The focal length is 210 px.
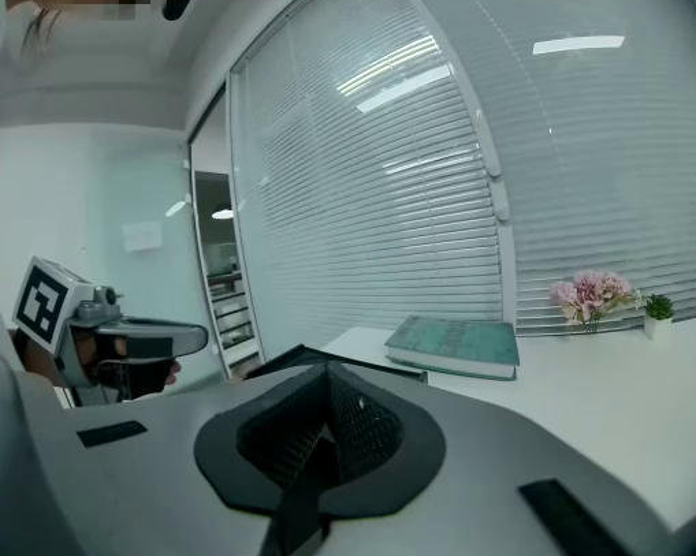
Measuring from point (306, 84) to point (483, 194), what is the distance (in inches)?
29.52

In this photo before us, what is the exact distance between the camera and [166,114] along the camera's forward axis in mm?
1215

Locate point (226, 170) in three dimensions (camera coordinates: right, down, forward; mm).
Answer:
(-1324, -1190, 1868)

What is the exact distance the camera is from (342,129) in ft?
1.866

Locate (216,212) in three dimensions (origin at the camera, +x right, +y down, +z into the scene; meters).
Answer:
(-1.365, -0.681, 1.841)

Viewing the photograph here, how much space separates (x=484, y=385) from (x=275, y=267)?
83.6cm

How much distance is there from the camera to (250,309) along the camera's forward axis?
3.592 feet

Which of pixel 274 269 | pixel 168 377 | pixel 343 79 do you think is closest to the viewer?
pixel 168 377

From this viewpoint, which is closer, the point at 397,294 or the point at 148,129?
the point at 397,294

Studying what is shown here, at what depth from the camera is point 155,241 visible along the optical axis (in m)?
1.249

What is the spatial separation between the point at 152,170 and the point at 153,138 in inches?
13.64

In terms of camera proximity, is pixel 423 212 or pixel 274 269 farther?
pixel 274 269

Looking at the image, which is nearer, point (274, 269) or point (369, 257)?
point (369, 257)

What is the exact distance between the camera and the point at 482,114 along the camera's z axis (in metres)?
0.353

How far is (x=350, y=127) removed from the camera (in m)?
0.551

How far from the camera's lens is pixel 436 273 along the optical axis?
1.670ft

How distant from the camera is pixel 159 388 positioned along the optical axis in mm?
152

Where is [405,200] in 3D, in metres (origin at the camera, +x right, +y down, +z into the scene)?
(0.153, -0.202, 0.517)

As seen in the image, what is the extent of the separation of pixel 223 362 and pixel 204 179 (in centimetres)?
193.3

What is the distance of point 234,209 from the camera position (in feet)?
3.327

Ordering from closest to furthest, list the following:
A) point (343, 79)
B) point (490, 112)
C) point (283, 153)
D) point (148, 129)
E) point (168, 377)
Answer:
point (168, 377)
point (490, 112)
point (343, 79)
point (283, 153)
point (148, 129)

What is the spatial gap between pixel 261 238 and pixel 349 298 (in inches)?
21.13

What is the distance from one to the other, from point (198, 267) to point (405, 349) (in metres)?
1.907
